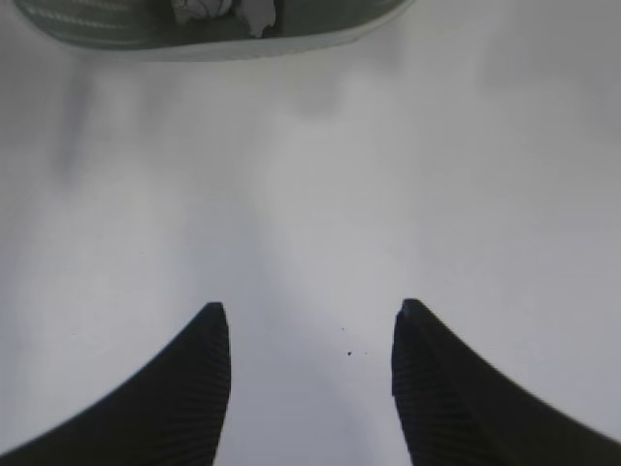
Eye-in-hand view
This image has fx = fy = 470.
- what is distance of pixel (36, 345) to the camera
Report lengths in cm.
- 28.0cm.
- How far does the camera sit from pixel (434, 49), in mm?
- 244mm.
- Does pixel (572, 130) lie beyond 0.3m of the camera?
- Nope.
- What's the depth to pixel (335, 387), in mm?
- 281mm.
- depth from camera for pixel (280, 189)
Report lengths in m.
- 0.260m.
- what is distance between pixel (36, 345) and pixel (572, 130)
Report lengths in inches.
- 12.6in.
